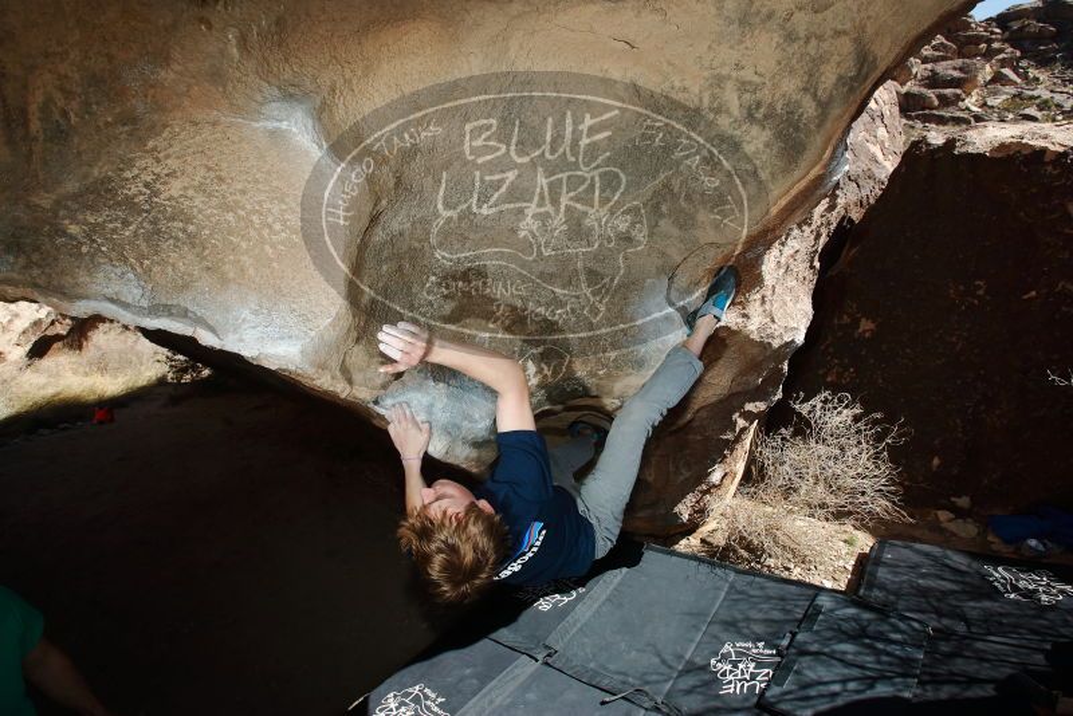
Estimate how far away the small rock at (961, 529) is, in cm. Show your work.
Edge pixels: (941, 525), (981, 529)
Actual size ≈ 21.2 cm
Size in the image = √((981 − 941)² + (529 − 525)²) = 40 px
Focal length ≈ 640 px
Depth = focal length × actual size / size in the image = 640 × 21.2 / 40 = 339.2 cm
